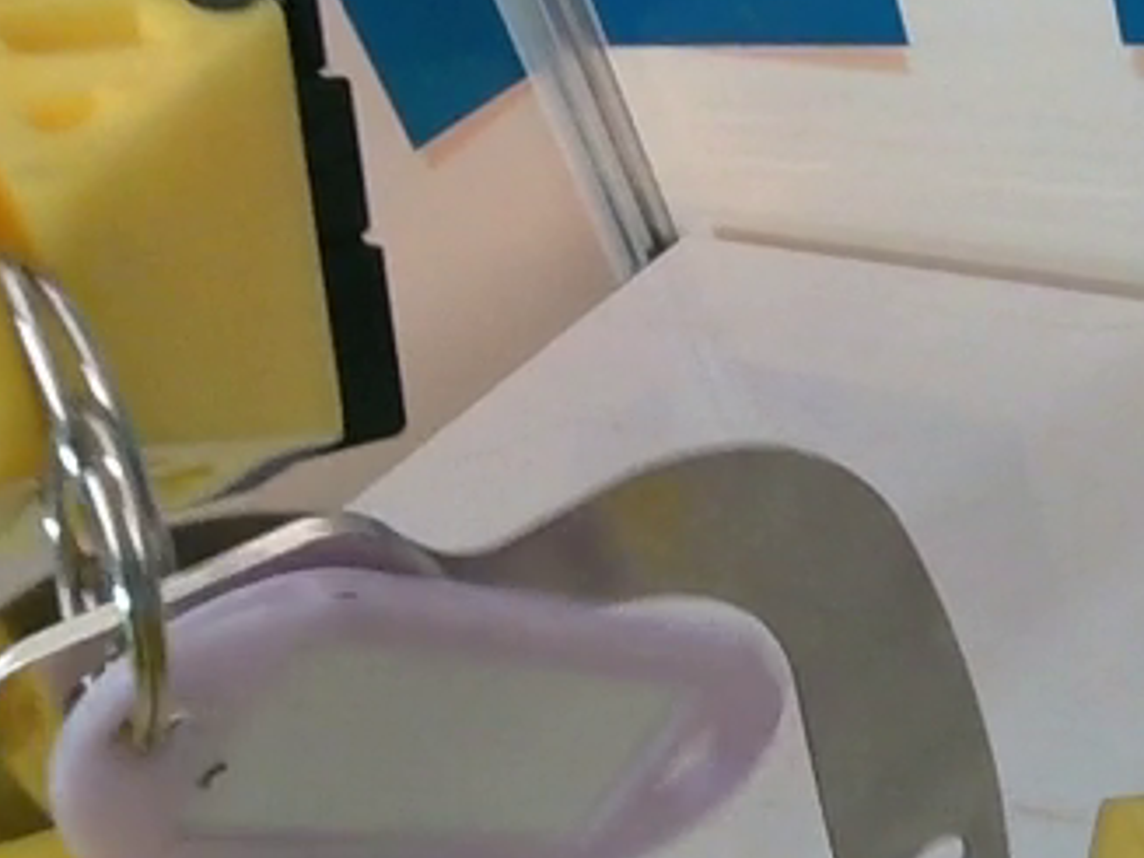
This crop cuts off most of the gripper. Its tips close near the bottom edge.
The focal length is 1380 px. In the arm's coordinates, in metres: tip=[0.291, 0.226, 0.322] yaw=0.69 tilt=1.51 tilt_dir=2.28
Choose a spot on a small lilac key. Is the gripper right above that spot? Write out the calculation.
Small lilac key: at (386, 730)
Going straight down, the gripper lands at: (691, 856)
Error right in the picture: about -0.011 m
Error up in the picture: about -0.007 m (measured in the arm's xy plane; from this camera angle, the point appears above the landing spot)
Picture right, in the arm's axes = (cos(yaw), sin(yaw)) = (cos(0.69), sin(0.69)) = (0.771, 0.637)
Picture up, in the arm's axes = (-sin(yaw), cos(yaw)) = (-0.637, 0.771)
Move = error right * picture right + error up * picture up = -0.011 * (0.771, 0.637) + (-0.007) * (-0.637, 0.771) = (-0.004, -0.012) m
New position = tip + move = (0.291, 0.226) + (-0.004, -0.012) = (0.287, 0.214) m
Distance to move = sqrt((-0.004)^2 + (-0.012)^2) = 0.013 m
Lined up (within 0.02 m)? 0.013 < 0.02, so yes
